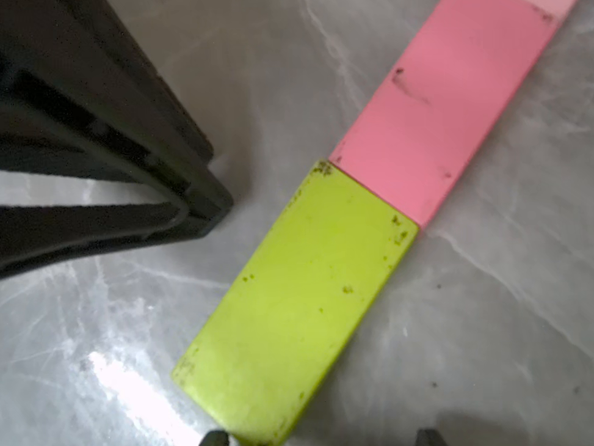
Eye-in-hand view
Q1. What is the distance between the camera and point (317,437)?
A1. roughly 10.3 cm

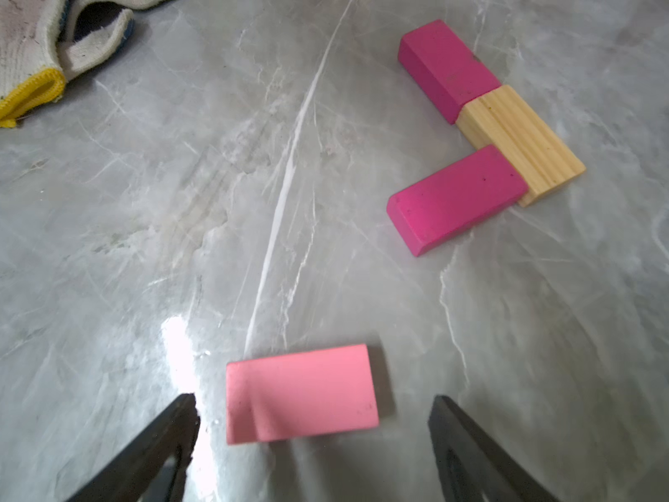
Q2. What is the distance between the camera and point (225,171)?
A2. roughly 16.5 cm

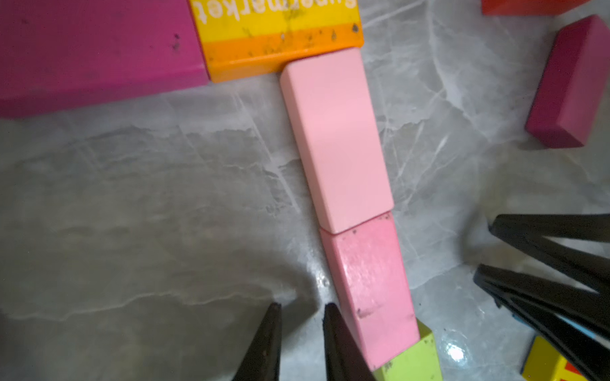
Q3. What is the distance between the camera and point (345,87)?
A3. roughly 8.3 cm

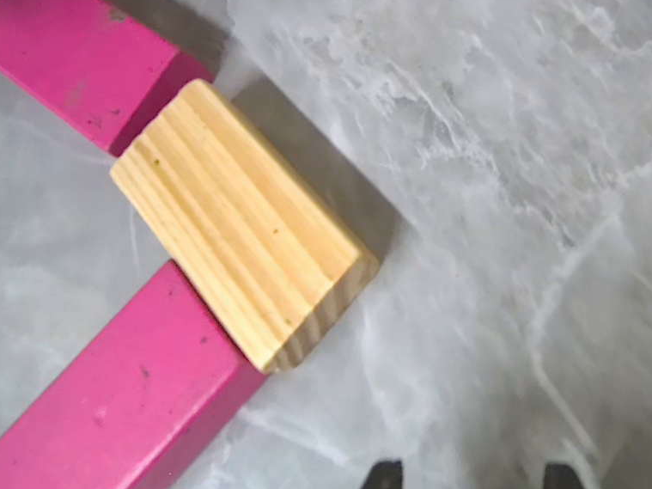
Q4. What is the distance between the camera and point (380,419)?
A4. roughly 12.6 cm

